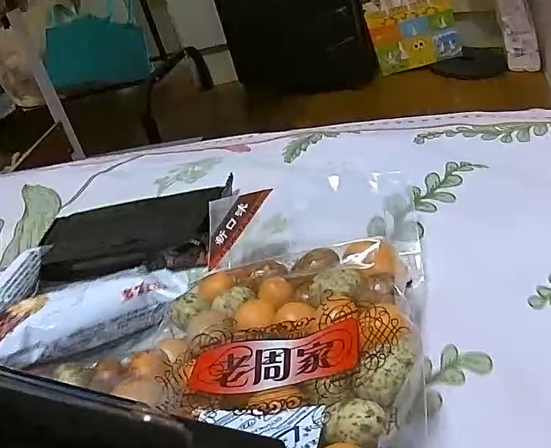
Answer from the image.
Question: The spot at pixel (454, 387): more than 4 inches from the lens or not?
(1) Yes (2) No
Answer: (1) Yes

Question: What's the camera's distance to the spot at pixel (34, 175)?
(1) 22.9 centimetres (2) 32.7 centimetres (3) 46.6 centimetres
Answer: (3) 46.6 centimetres

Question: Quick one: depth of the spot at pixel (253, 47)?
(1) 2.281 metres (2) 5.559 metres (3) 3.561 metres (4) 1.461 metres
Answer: (4) 1.461 metres

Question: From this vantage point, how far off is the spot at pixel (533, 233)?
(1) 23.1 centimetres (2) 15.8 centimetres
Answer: (1) 23.1 centimetres

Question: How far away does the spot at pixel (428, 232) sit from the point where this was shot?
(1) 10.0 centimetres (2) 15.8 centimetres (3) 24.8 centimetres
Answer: (3) 24.8 centimetres

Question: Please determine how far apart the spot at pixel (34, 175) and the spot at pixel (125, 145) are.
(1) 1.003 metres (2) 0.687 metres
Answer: (1) 1.003 metres

